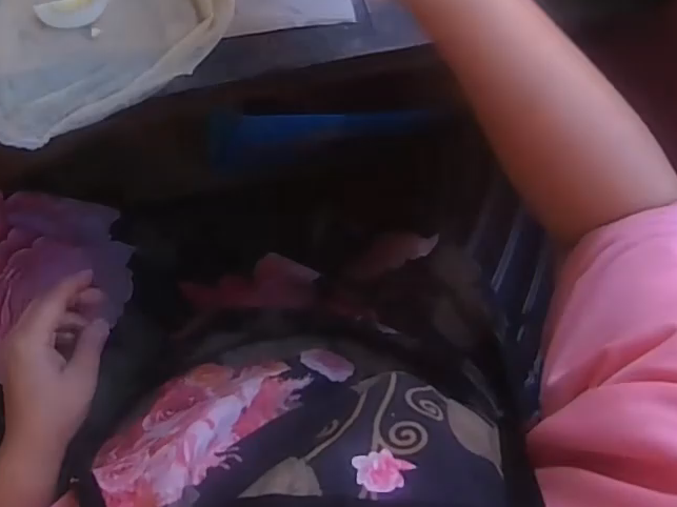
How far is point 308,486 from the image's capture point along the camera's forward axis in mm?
247

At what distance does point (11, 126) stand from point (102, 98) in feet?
0.180

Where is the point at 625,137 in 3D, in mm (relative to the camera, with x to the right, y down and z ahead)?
(155, -57, 321)

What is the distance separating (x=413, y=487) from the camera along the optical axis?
0.804ft

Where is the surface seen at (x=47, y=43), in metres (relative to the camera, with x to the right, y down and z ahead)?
(-0.168, -0.119, 0.334)

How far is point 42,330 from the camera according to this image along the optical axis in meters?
0.397

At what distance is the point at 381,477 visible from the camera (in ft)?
0.827

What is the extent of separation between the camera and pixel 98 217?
59.4cm

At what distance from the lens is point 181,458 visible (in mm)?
295

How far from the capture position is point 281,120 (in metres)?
0.623

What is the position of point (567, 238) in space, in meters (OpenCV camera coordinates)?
(0.132, -0.006, 0.359)

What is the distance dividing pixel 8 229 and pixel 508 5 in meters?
0.429

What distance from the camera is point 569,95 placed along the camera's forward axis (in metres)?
0.304

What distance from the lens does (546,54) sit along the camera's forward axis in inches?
11.60
